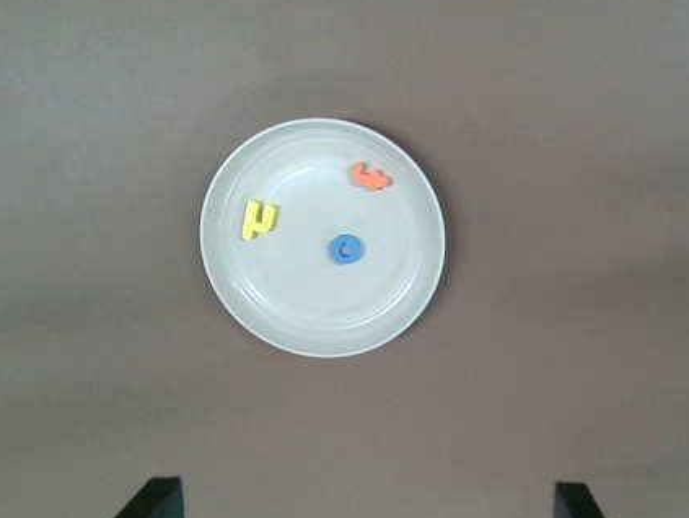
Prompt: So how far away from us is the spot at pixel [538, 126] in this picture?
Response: Around 19.3 in.

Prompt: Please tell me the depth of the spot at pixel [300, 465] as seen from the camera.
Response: Around 23.6 in.

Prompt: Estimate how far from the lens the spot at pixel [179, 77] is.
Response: Around 20.6 in.

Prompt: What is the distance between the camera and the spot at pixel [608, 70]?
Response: Around 18.6 in.

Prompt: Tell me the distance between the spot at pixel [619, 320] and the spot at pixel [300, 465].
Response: Around 12.6 in.

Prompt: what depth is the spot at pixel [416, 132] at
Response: Around 19.9 in.

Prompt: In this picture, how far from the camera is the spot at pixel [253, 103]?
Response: Around 20.4 in.

